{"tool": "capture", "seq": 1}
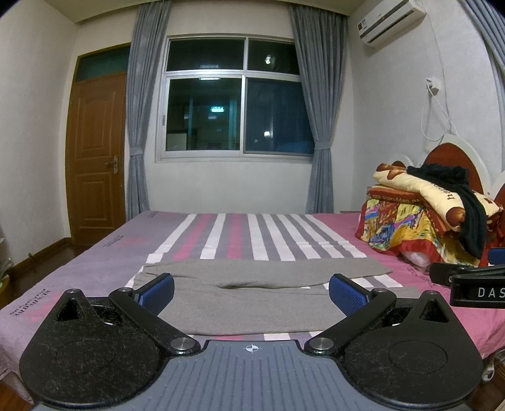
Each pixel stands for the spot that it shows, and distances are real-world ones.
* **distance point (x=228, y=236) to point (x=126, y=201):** 4.7 feet
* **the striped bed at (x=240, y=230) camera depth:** 4.2 feet
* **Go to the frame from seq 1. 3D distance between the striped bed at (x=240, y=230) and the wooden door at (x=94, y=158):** 5.7 feet
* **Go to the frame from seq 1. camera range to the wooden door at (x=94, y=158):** 6.2 feet
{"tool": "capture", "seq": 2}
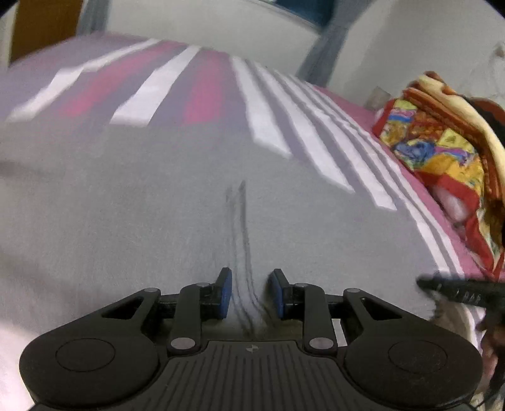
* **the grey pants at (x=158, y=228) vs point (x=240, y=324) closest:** Point (x=240, y=324)
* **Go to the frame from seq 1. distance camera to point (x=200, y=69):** 6.8 feet
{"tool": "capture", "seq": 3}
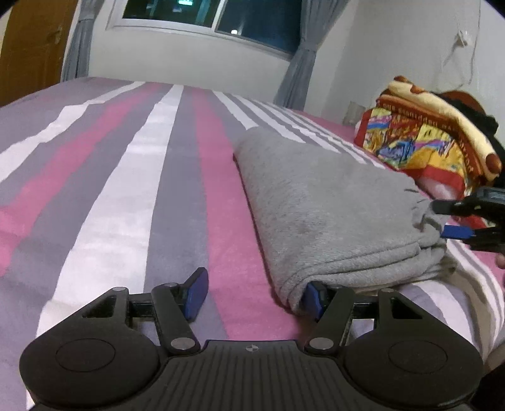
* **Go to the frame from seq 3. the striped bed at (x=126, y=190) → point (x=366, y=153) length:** 2.8 feet
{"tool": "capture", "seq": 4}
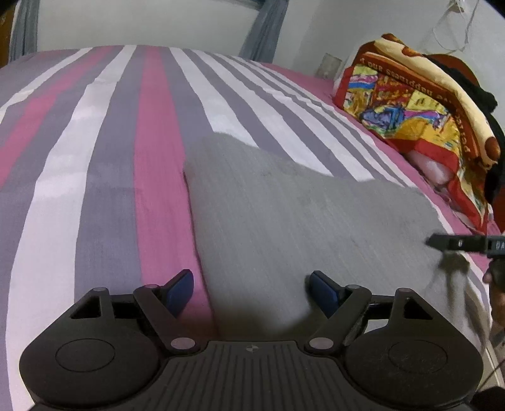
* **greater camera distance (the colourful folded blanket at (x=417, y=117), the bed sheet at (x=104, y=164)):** The colourful folded blanket
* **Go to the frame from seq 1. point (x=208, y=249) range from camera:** 3.3 feet
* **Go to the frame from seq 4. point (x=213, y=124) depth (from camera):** 0.9 feet
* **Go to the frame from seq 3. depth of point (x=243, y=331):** 0.4 feet
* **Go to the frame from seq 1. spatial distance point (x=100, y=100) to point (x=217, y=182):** 4.9 feet
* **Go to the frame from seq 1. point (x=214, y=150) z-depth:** 7.4 feet
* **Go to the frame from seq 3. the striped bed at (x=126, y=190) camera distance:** 0.6 feet
